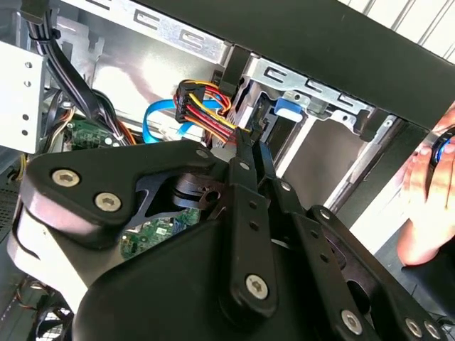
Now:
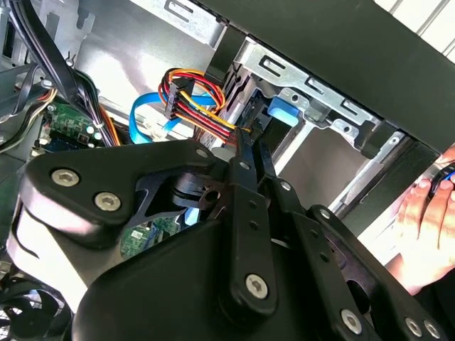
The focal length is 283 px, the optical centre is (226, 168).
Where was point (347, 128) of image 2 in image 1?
[345, 117]
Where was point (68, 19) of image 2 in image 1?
[80, 45]
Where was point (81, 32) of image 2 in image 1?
[93, 55]
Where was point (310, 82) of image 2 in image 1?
[309, 83]
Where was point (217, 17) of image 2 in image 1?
[224, 40]
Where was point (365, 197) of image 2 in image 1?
[367, 175]
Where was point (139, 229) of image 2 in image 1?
[163, 226]
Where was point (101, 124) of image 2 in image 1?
[121, 136]
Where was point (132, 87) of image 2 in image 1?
[141, 96]
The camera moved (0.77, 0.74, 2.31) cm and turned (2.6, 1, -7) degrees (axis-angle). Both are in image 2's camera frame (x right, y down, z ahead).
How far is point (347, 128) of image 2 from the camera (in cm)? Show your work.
Same point in image 1: (345, 117)
Lens distortion: small
With the camera's turn undone = (345, 117) rotated by (-2.6, -1, 7) degrees = (343, 145)
Shift in y = 145 - 128 = 17 px
Pixels from centre = 145 - 168 = -23 px
Depth = (focal length × move down - pixels from centre × move ahead) / shift = (283 × 0.74 - (-23) × 2.31) / 17 = (209.42 - (-53.13)) / 17 = 262.55 / 17 = 15.4 cm
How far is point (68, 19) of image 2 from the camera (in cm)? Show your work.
Same point in image 1: (80, 45)
Lens distortion: small
With the camera's turn undone = (80, 45) rotated by (-2.6, -1, 7) degrees = (92, 42)
Shift in x = 92 - 68 = 24 px
Pixels from centre = 92 - 226 = -134 px
Depth = (focal length × move right - pixels from centre × move ahead) / shift = (283 × 0.77 - (-134) × 2.31) / 24 = (217.91 - (-309.54)) / 24 = 527.45 / 24 = 22.0 cm
